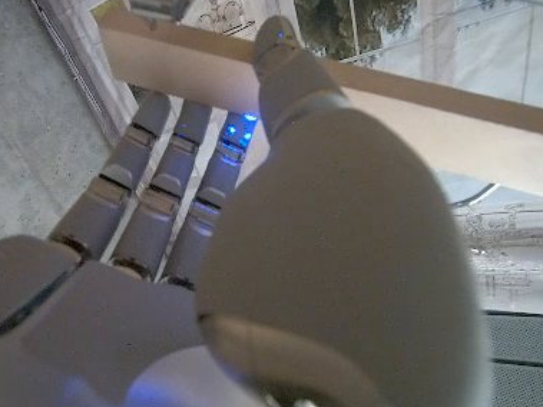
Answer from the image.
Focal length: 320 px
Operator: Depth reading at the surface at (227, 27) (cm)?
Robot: About 52.2 centimeters
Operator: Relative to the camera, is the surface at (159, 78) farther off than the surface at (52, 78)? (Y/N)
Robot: N
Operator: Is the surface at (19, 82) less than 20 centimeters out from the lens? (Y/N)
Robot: N
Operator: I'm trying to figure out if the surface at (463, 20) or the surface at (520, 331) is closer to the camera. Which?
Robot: The surface at (463, 20)
